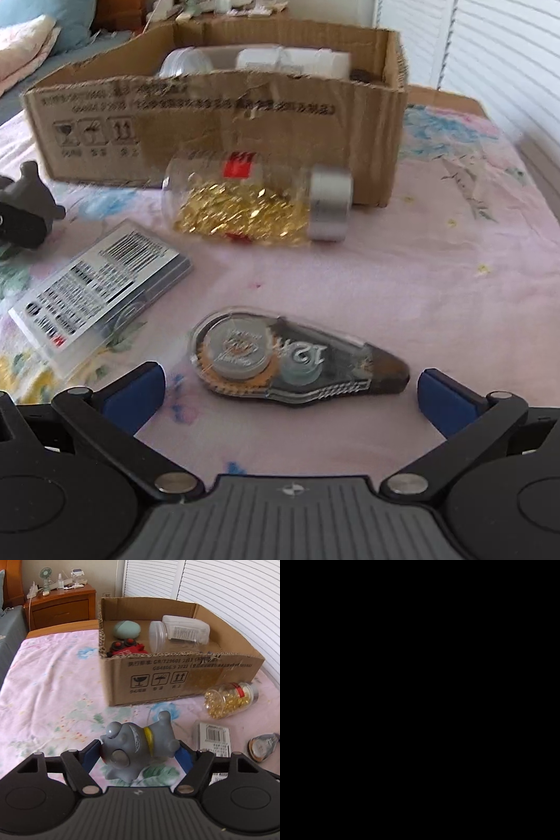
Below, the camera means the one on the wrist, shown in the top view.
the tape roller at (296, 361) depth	0.149 meters.
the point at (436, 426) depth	0.112 meters.
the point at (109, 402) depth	0.093 meters.
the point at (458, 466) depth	0.060 meters.
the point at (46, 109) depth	0.211 meters.
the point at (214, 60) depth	0.278 meters.
